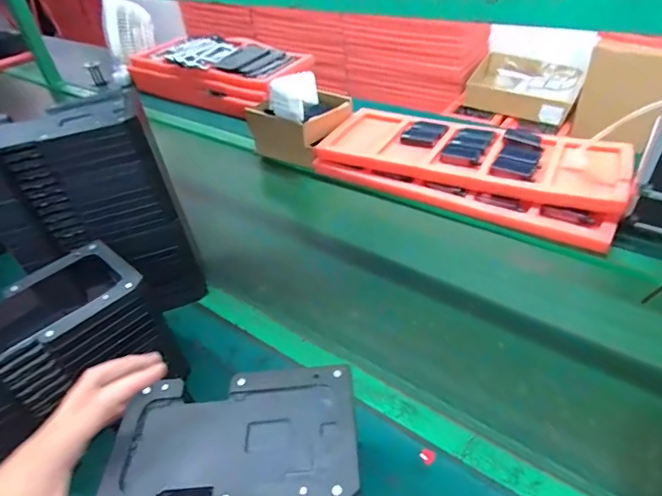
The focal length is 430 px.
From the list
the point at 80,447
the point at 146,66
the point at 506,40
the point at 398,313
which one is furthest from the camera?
the point at 506,40

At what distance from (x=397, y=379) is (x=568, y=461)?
0.642ft

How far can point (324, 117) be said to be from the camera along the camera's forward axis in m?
0.919

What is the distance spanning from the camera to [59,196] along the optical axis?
0.502 metres

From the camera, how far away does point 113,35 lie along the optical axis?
158.4 cm

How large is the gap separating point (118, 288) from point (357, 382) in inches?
11.15

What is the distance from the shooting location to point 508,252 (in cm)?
70.3

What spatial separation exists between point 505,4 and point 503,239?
1.804 ft

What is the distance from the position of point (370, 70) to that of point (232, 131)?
1359 mm

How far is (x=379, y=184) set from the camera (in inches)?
33.50

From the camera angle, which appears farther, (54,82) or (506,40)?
(506,40)

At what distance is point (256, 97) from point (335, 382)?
0.955m

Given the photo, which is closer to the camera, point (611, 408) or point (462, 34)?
point (611, 408)

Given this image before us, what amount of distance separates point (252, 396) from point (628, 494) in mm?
378

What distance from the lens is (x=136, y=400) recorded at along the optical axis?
1.206 feet

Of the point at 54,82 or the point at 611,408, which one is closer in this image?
the point at 611,408

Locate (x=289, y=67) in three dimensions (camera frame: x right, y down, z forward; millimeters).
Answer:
(-117, -506, 1216)

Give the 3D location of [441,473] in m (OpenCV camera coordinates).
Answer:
(0.111, 0.227, 0.434)

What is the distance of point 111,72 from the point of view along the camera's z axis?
144.5 centimetres

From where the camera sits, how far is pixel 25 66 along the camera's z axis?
1662mm

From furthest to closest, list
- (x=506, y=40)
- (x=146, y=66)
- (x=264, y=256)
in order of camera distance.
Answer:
1. (x=506, y=40)
2. (x=146, y=66)
3. (x=264, y=256)

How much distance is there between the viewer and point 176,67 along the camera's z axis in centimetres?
123.3

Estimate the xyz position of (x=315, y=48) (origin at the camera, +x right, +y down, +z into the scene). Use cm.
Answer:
(-7.8, -102.8, 223.8)
